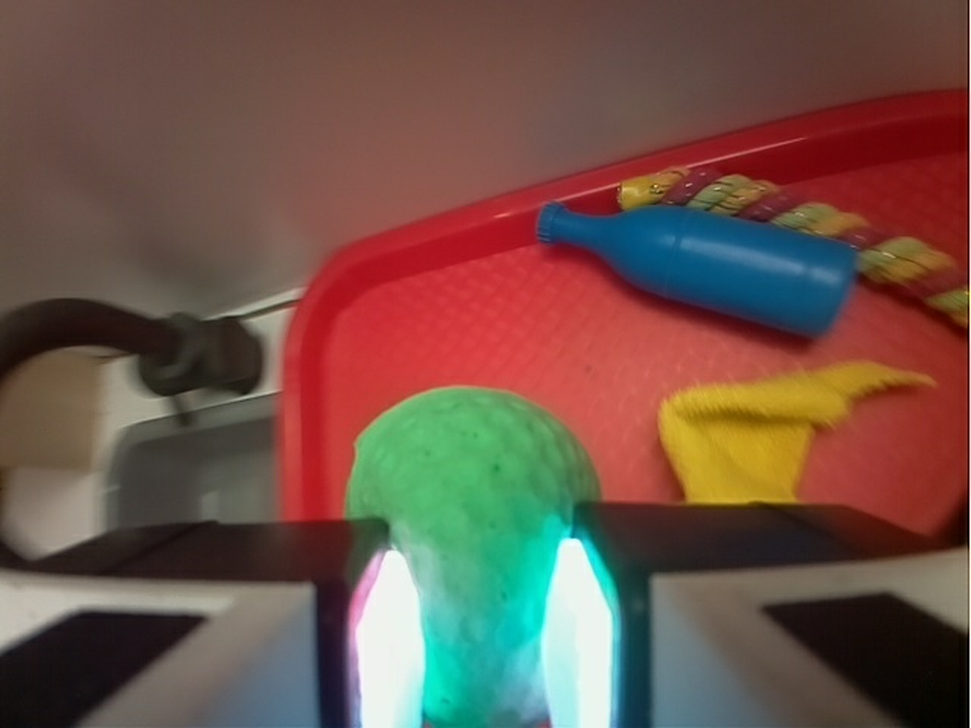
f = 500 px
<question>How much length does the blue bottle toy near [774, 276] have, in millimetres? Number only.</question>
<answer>109</answer>
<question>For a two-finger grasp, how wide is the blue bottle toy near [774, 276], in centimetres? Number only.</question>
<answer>3.0</answer>
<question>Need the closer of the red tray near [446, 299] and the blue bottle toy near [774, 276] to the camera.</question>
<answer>blue bottle toy</answer>
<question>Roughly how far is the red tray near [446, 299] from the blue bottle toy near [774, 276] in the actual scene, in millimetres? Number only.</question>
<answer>128</answer>
